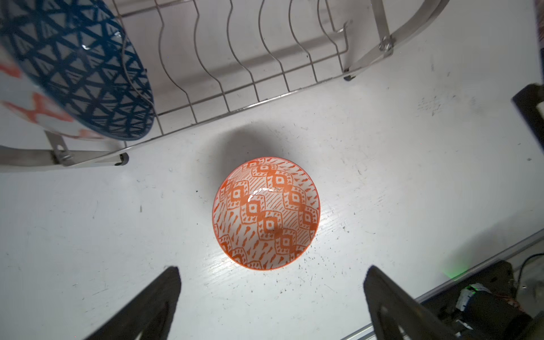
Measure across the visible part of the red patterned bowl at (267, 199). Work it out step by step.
Actual size: about 11.9 cm
Opposite edges: (212, 213), (319, 213)
Size in pixels = 319 - 212 = 107 px
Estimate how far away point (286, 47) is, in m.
0.25
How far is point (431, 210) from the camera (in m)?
0.31
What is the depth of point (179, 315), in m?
0.25
